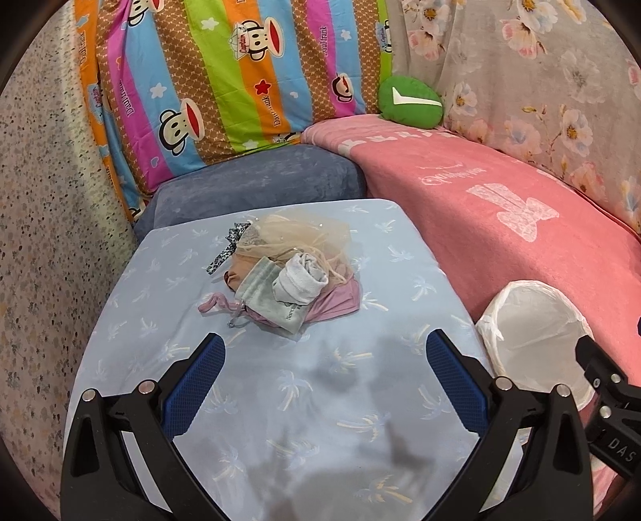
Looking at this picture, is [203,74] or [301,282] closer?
[301,282]

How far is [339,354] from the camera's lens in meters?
0.289

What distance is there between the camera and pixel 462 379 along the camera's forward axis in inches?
2.94

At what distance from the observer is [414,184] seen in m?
0.574

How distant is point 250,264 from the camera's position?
33.1 cm

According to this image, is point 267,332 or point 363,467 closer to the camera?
point 363,467

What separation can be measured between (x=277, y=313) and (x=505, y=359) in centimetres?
49.6

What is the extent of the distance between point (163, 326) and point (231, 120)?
2.704 feet

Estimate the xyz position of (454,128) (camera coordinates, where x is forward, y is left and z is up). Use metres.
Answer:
(0.999, -0.656, 0.680)

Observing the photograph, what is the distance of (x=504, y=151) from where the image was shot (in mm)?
812

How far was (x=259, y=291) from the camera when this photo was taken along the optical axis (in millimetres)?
308

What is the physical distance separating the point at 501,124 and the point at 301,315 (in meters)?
1.132

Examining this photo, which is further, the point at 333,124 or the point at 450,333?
the point at 333,124

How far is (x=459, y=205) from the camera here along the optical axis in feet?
1.556

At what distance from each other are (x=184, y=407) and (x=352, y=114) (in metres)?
1.288

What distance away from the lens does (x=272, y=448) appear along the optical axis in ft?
0.659

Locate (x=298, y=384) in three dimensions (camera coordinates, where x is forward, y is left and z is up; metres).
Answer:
(0.260, 0.032, -0.141)
